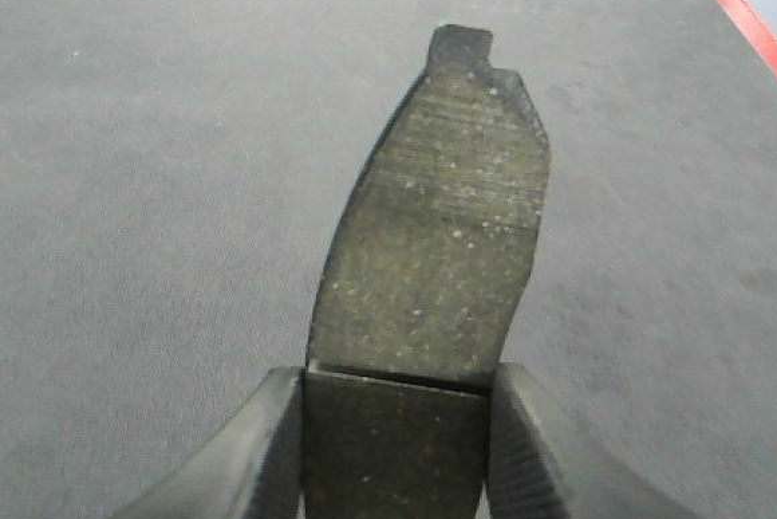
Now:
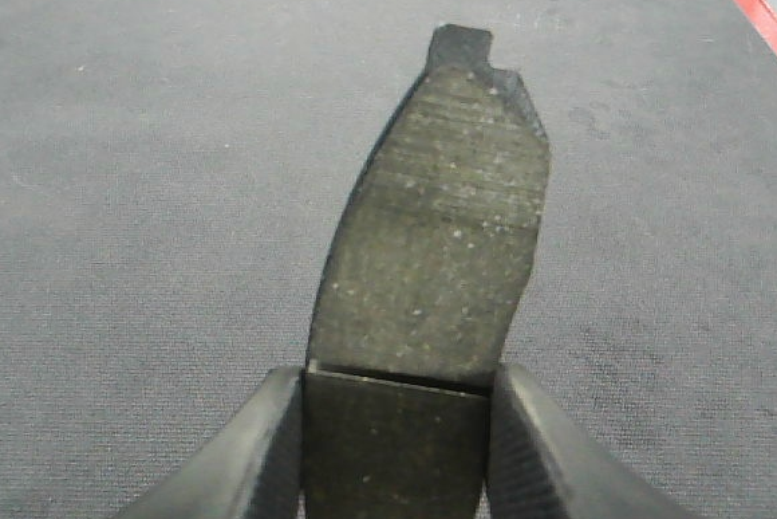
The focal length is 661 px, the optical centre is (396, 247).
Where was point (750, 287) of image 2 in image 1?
[713, 247]
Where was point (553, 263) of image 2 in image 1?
hidden
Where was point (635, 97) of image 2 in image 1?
[610, 76]
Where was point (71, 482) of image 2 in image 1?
[77, 427]
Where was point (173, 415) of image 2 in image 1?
[171, 367]
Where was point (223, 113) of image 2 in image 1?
[214, 94]
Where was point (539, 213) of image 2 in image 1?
moved
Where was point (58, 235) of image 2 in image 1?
[58, 207]
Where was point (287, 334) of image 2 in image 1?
[278, 295]
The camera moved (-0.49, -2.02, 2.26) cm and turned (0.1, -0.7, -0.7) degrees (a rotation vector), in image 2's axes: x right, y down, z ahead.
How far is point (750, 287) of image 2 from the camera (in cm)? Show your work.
In image 1: (713, 247)
Lens distortion: small
Corrected for the turn = (713, 247) rotated by (-0.1, 0.7, 0.7) degrees = (723, 252)
Disparity in y = 252 - 287 = -35 px
Pixels from centre = 252 - 247 = 5 px
Depth = (focal length · move down - pixels from centre · move ahead) / disparity = (661 · (-2.02) - 5 · 2.26) / (-35) = (-1335.22 - 11.3) / (-35) = -1346.52 / (-35) = 38.5 cm
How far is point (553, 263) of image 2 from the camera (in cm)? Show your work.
In image 1: hidden, so can't triangulate
Depth ≈ 40.6 cm
